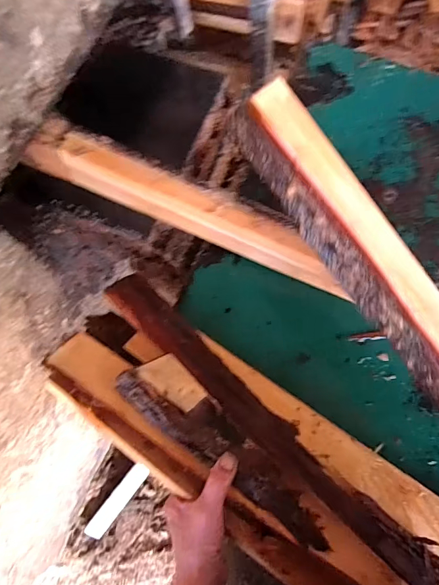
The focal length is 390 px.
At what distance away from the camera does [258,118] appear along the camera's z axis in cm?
36.0

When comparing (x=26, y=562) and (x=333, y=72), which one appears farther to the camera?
(x=26, y=562)

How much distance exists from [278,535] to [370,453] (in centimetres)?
13.8

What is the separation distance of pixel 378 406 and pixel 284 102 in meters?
0.366

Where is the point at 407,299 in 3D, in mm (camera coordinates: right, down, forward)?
(173, 7, 354)

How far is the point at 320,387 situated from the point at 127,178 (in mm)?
364

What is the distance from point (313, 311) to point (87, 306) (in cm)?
45.4

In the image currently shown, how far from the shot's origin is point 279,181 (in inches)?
14.45

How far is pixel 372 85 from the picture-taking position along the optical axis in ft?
2.000

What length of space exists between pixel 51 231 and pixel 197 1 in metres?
0.543

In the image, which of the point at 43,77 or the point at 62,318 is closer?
the point at 43,77

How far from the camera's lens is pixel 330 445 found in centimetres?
44.3

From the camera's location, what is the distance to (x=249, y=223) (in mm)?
469

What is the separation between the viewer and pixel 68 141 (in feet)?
1.621

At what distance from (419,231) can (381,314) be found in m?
0.239

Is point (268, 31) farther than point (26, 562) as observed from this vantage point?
No

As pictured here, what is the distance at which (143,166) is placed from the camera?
0.486 meters

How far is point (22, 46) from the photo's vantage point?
0.429 m

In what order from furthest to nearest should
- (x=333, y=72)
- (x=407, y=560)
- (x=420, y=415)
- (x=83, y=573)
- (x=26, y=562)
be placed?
1. (x=83, y=573)
2. (x=26, y=562)
3. (x=333, y=72)
4. (x=420, y=415)
5. (x=407, y=560)

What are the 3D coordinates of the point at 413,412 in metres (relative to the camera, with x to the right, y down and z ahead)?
(0.236, 0.147, 0.464)

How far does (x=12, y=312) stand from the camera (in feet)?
1.830

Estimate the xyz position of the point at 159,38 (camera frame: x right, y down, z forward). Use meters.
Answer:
(-0.099, -0.423, 0.668)

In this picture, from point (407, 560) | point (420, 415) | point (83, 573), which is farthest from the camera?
point (83, 573)
